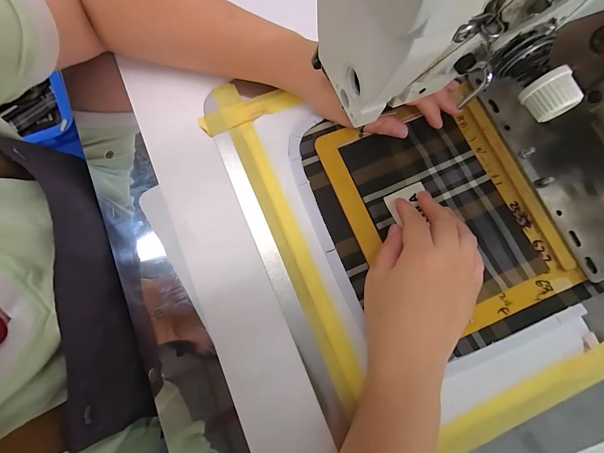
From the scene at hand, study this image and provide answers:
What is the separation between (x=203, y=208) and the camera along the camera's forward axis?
26.5 cm

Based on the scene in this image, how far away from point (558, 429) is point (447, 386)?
9.8 cm

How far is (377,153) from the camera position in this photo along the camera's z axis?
26.9 cm

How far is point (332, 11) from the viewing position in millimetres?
154

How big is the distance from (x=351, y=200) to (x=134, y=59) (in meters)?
0.26

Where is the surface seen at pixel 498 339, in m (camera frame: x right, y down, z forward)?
(0.169, 0.097, 0.240)

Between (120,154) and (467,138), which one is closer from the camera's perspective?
(467,138)

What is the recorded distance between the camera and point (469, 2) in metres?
0.10

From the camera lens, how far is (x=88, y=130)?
0.31 meters

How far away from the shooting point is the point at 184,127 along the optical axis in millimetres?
277

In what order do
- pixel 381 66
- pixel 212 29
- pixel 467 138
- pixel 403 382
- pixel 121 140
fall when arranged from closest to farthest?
1. pixel 381 66
2. pixel 403 382
3. pixel 212 29
4. pixel 467 138
5. pixel 121 140

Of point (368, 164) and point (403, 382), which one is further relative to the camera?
point (368, 164)

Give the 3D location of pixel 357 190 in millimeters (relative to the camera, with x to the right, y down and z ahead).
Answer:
(53, -34, 263)

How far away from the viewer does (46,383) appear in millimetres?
185

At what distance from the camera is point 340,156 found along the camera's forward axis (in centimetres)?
26.9

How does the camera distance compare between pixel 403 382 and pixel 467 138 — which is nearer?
pixel 403 382

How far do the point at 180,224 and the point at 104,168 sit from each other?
0.16 meters

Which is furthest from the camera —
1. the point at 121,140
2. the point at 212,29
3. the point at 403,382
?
the point at 121,140

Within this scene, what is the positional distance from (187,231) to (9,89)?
17.9 cm

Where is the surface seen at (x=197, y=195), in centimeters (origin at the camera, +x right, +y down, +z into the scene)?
(-10.0, -2.9, 26.7)

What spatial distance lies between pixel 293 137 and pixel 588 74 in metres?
0.25

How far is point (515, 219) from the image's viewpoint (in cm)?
25.7

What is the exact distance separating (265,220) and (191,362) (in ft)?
1.41
